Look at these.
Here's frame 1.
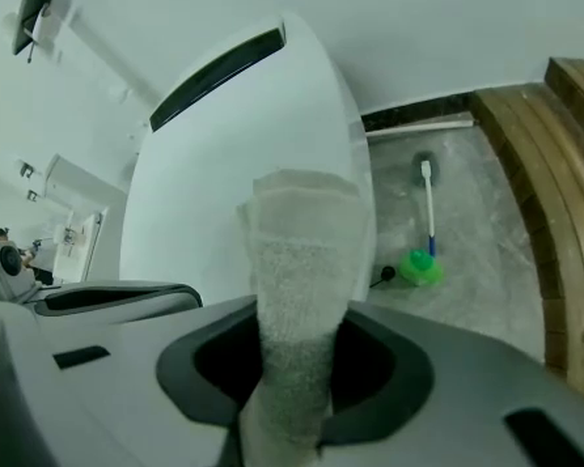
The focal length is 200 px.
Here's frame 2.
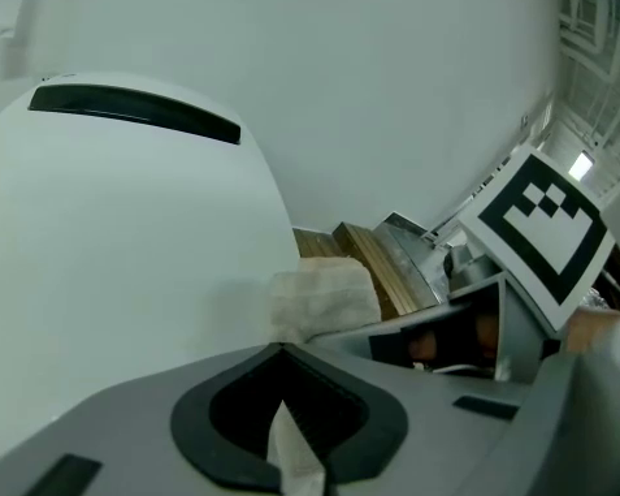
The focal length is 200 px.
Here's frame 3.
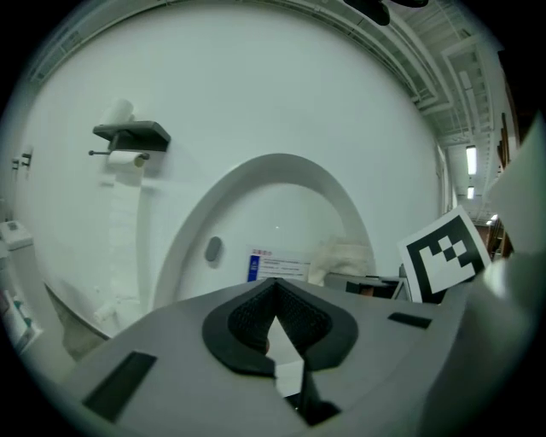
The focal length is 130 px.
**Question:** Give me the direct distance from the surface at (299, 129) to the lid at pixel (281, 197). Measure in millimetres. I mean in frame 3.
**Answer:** 304

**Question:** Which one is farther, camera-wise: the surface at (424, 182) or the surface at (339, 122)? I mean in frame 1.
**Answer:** surface at (424, 182)

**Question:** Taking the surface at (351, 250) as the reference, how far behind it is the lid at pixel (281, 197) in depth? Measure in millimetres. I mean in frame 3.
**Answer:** 76

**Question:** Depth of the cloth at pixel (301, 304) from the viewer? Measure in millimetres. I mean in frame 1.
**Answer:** 76

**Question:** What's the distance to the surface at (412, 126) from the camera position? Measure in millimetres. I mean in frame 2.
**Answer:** 746

